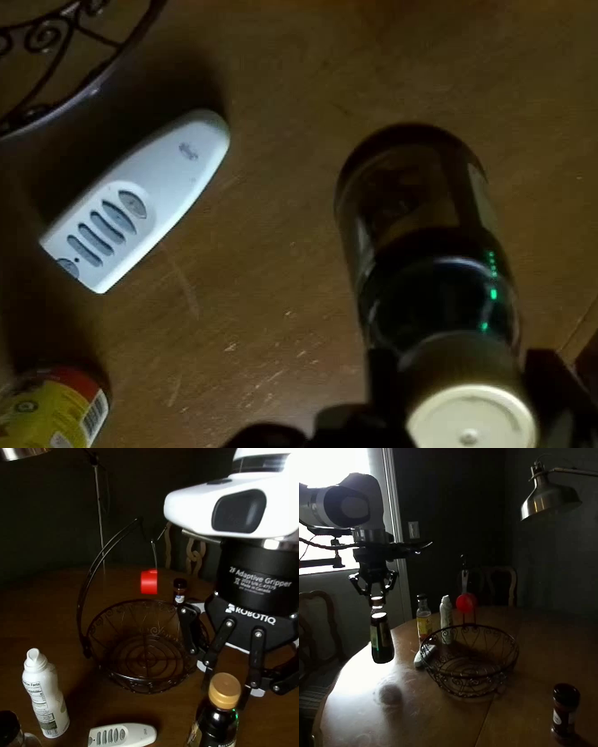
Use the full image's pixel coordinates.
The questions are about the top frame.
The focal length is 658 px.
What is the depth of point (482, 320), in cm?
17.6
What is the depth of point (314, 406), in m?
0.47
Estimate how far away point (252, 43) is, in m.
0.36
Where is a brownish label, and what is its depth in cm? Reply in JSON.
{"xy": [407, 189], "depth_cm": 22.3}
